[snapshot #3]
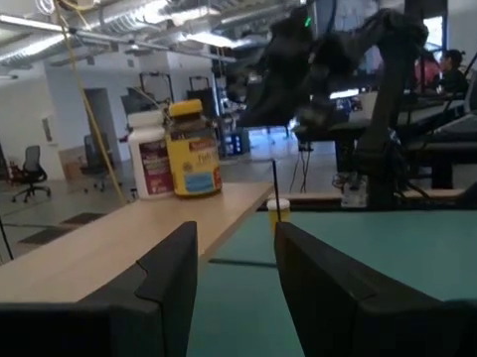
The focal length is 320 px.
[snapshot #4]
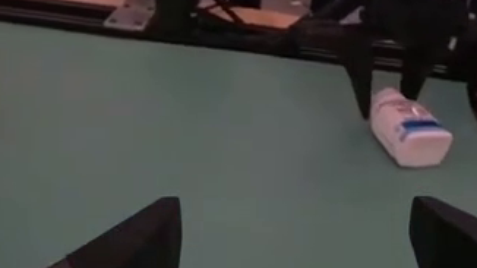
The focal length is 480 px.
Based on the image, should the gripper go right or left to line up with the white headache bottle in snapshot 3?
Left.
